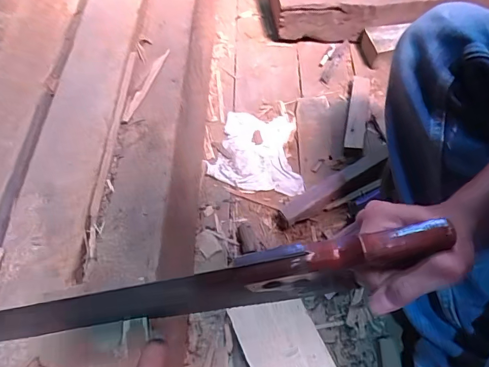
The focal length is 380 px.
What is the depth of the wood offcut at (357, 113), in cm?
59.9
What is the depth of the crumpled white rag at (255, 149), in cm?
56.6
